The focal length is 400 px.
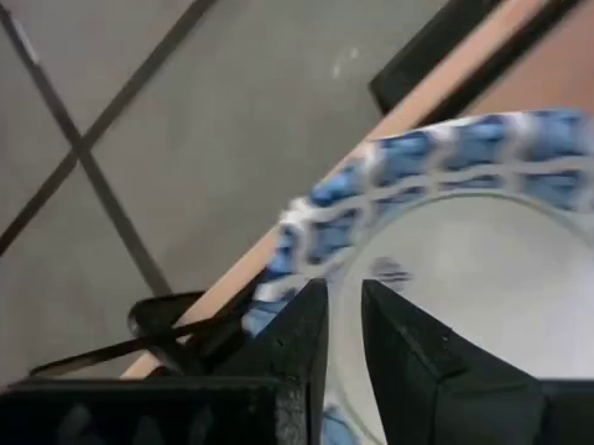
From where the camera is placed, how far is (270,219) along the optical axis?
123.3 cm

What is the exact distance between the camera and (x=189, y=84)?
138.2cm

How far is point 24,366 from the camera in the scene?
5.536 ft

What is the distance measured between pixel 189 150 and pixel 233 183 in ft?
0.696

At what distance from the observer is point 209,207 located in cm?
132.9

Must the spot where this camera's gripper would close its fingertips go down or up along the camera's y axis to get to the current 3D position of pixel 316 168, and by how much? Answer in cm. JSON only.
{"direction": "up", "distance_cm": 17.8}

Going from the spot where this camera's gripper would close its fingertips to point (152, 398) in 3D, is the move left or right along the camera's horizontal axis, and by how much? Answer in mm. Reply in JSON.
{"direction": "left", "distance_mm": 26}

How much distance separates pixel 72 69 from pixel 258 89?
873 millimetres

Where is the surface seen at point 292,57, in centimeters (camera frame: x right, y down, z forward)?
(-1.3, -50.4, 122.7)

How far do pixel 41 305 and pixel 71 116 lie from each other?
0.776 meters

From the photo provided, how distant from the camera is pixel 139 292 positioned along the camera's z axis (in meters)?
1.441

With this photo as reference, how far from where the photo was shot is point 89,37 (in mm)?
1591

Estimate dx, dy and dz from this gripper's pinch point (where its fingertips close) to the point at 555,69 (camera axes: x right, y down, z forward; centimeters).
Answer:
(11.0, -9.3, 7.9)

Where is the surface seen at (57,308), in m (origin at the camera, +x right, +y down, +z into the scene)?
(-0.955, 0.343, 1.612)

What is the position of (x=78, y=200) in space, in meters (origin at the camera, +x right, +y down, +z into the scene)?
(-0.851, -0.084, 1.580)

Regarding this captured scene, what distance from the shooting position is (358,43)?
114.4 cm

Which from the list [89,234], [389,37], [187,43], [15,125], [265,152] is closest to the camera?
[389,37]

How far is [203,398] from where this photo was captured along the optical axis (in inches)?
1.39

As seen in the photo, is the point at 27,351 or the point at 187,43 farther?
the point at 27,351

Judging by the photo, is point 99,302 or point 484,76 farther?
point 99,302

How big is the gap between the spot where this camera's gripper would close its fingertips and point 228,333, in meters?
0.207

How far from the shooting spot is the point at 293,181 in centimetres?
120.7

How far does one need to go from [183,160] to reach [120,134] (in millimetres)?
316

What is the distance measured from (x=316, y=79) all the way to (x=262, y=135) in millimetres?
232

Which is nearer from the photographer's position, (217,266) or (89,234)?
(217,266)

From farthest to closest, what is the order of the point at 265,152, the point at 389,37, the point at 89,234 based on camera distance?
the point at 89,234 > the point at 265,152 > the point at 389,37

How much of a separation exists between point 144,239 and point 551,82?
1.421 meters
